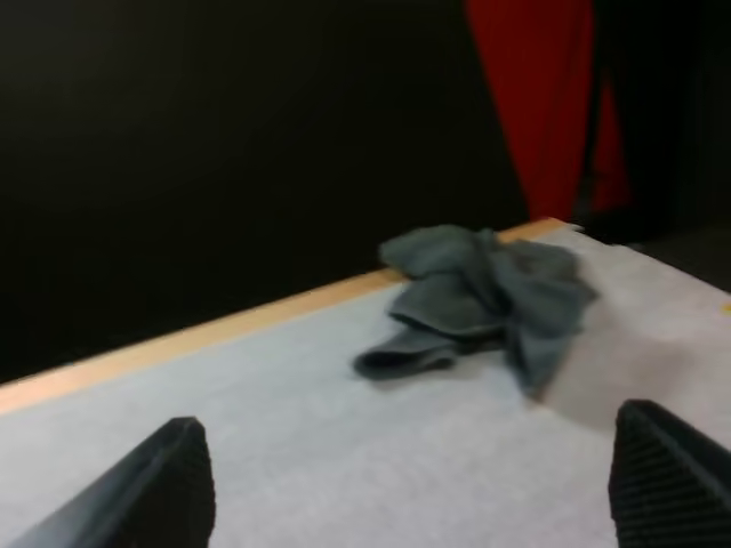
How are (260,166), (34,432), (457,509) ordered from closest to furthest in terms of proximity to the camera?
(457,509) → (34,432) → (260,166)

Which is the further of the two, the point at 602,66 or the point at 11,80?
the point at 602,66

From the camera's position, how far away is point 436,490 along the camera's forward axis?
1.897 feet

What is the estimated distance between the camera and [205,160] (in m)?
1.255

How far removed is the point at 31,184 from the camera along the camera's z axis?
1133 millimetres

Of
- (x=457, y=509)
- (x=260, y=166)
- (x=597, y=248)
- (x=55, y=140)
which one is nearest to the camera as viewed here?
(x=457, y=509)

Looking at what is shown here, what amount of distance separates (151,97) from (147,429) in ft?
2.266

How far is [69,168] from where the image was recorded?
1.149 metres

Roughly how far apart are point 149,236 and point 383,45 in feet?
1.919

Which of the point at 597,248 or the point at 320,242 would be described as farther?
the point at 320,242

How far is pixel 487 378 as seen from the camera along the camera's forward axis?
0.707 meters

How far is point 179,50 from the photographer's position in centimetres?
116.6

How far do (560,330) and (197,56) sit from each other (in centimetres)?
81.2

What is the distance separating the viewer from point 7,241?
1154mm

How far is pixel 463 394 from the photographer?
687 millimetres

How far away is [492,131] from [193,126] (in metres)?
0.726

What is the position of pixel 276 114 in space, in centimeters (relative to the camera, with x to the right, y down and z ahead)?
(-19.4, -32.1, 130.5)

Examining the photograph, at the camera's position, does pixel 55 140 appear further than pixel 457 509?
Yes

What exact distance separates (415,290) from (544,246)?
208 mm

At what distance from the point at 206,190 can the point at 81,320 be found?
318 millimetres

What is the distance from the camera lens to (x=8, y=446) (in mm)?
670

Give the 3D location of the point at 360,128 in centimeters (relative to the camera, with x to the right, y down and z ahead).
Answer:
(-4.2, -32.1, 141.5)

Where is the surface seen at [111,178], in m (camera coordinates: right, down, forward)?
(-0.456, -0.182, 1.186)
